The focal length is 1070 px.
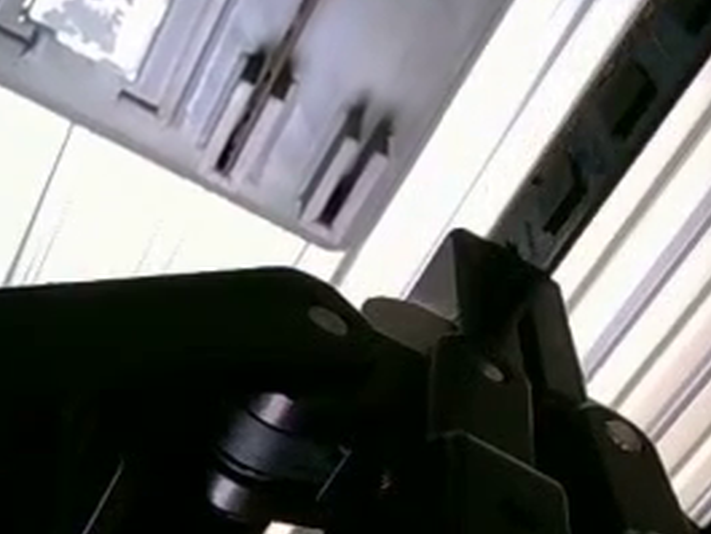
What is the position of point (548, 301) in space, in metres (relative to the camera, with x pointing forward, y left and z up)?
(0.145, -0.027, -0.005)

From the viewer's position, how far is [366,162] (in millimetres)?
333

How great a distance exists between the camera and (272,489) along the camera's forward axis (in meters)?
0.104

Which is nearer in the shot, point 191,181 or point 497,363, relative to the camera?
point 497,363

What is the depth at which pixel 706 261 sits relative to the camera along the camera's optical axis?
37.0 centimetres

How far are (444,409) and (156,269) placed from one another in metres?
0.303

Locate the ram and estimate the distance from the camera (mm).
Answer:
[658, 55], 141 mm

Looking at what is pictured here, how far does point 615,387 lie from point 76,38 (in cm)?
22.4

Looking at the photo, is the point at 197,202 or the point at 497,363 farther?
the point at 197,202

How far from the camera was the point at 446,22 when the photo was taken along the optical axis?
0.334m

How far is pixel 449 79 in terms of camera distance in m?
0.342

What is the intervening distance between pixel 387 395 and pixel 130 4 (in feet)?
0.802

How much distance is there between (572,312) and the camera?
1.251 feet

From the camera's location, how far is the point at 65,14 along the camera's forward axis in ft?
1.071

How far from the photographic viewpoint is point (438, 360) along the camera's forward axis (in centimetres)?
11.3

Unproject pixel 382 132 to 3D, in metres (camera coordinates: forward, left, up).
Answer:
(0.346, -0.009, 0.043)

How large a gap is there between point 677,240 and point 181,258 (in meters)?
0.175

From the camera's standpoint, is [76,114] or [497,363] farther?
[76,114]
